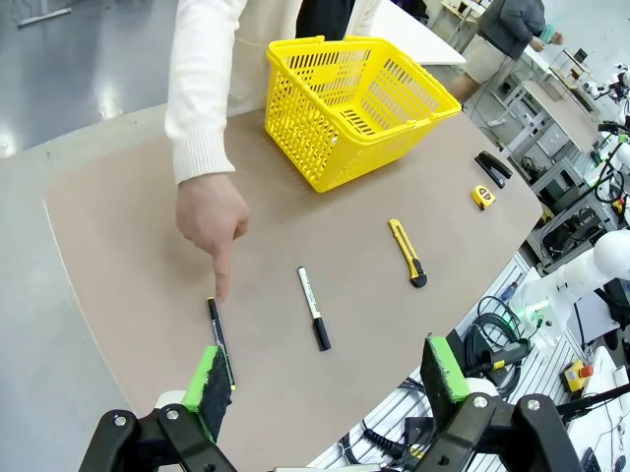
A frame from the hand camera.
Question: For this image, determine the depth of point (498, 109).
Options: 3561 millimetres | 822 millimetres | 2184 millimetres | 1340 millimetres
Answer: 3561 millimetres

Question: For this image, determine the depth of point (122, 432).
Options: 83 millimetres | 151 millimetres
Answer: 83 millimetres

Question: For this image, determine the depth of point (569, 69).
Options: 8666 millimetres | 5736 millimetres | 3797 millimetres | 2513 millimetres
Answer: 2513 millimetres

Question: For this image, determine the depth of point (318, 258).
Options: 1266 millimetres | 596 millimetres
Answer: 596 millimetres

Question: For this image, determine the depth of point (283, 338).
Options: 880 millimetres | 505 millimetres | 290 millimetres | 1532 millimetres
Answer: 505 millimetres

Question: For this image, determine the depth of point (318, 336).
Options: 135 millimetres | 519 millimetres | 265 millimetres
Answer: 519 millimetres

